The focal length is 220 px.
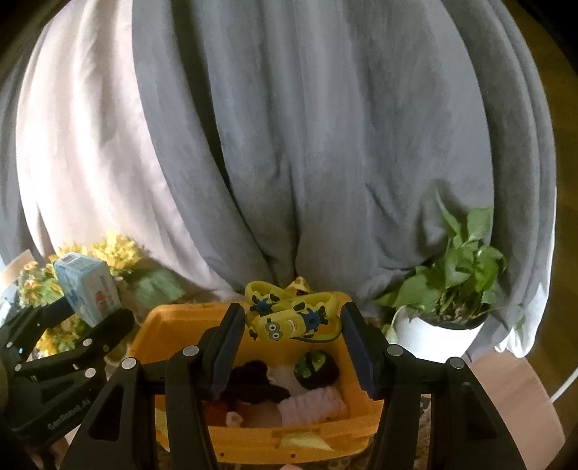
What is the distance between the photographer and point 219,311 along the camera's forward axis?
290 mm

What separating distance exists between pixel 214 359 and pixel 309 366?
0.239 meters

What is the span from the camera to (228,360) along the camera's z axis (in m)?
0.082

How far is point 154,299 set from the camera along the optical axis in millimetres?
291

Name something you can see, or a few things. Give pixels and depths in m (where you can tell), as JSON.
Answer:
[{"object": "pink towel", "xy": [311, 409], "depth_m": 0.228}, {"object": "tissue pack", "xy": [87, 286]}, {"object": "dark green ball", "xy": [316, 365], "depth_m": 0.272}, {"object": "white pot", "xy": [438, 340], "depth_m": 0.204}]

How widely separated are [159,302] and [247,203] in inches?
8.05

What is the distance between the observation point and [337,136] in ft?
0.747

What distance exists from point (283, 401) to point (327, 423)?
14.2 cm

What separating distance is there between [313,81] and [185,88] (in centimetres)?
16.0

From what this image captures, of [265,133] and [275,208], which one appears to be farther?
[275,208]

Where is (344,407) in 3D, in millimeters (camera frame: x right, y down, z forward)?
(67, 201, 225)

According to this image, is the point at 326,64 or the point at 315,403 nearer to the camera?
the point at 326,64

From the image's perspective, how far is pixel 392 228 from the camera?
0.360 meters

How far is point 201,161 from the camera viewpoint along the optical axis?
0.256 m

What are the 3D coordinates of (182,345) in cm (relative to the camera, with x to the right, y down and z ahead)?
(-17.8, 15.7, 30.5)

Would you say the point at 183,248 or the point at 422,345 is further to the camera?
the point at 183,248

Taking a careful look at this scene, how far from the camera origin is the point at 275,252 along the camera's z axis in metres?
0.360

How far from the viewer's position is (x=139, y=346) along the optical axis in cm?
21.8
